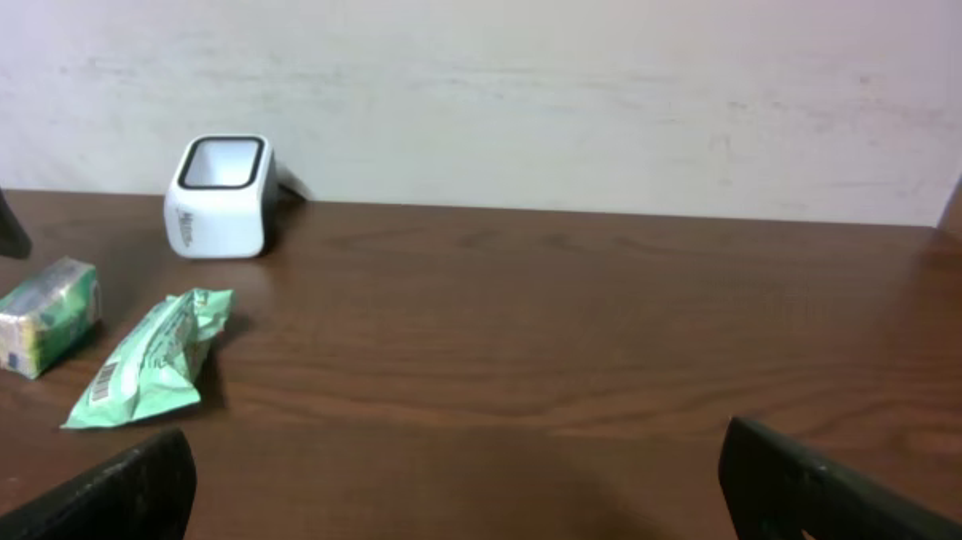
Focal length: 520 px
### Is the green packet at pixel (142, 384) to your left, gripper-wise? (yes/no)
Yes

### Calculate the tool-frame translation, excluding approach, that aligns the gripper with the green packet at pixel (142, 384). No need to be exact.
7 inches left and 4 inches down

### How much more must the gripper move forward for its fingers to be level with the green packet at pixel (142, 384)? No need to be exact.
7 inches

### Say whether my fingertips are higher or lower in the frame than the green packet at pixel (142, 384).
Lower

